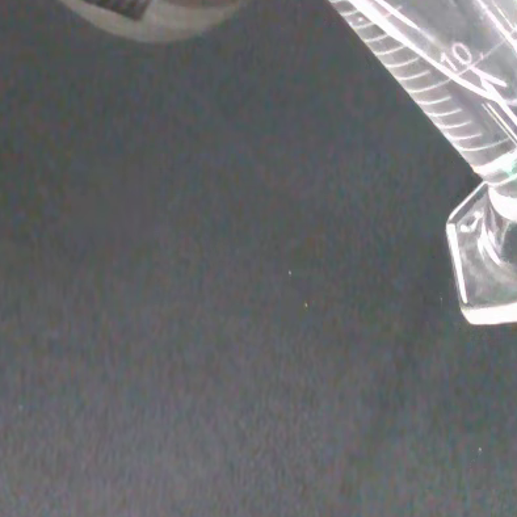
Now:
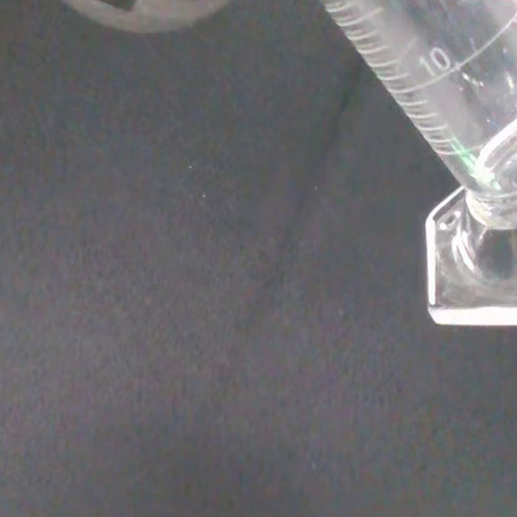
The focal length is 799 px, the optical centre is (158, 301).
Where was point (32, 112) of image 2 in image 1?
[116, 213]
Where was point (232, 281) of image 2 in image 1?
[342, 404]
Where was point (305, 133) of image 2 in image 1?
[423, 236]
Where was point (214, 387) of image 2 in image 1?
out of view
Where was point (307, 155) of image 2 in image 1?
[428, 261]
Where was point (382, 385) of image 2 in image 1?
out of view
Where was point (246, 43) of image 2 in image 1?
[350, 139]
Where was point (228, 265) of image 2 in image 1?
[337, 386]
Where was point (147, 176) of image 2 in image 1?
[241, 282]
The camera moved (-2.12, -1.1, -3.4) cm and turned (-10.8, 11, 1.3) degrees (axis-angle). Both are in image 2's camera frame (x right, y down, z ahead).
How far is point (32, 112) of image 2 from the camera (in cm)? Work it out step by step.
In image 1: (116, 213)
Lens distortion: small
With the camera's turn undone = (116, 213) rotated by (10.8, -11, -1.3) degrees = (-51, 53)
Shift in x = -51 - 32 = -83 px
Pixels from centre = -51 - 158 = -209 px
Depth = (focal length * move right - pixels from centre * move ahead) / shift = (799 * (-2.12) - (-209) * (-3.4)) / (-83) = (-1693.88 - 710.6) / (-83) = -2404.48 / (-83) = 29.0 cm
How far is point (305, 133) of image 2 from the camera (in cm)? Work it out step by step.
In image 1: (423, 236)
Lens distortion: small
With the camera's turn undone = (423, 236) rotated by (10.8, -11, -1.3) degrees = (263, 82)
Shift in y = 82 - 133 = -51 px
Pixels from centre = 82 - 301 = -219 px
Depth = (focal length * move down - pixels from centre * move ahead) / shift = (799 * (-1.1) - (-219) * (-3.4)) / (-51) = (-878.9 - 744.6) / (-51) = -1623.5 / (-51) = 31.8 cm
